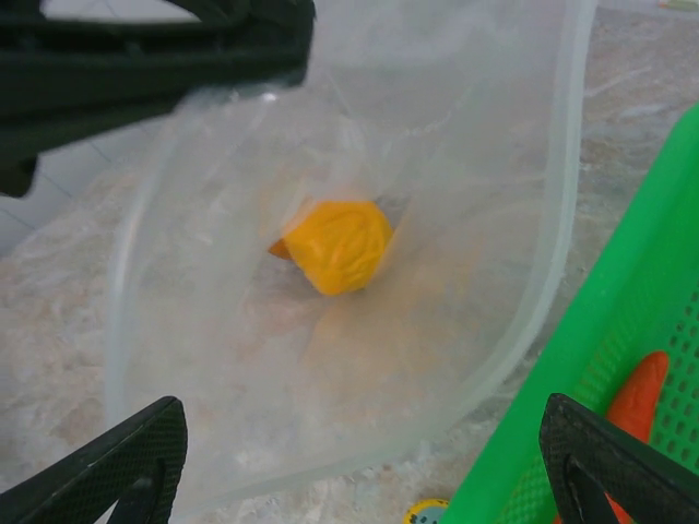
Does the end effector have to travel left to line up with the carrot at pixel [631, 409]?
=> No
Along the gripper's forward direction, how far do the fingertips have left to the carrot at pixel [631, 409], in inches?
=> 4.0 in
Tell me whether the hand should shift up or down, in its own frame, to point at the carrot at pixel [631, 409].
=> Down
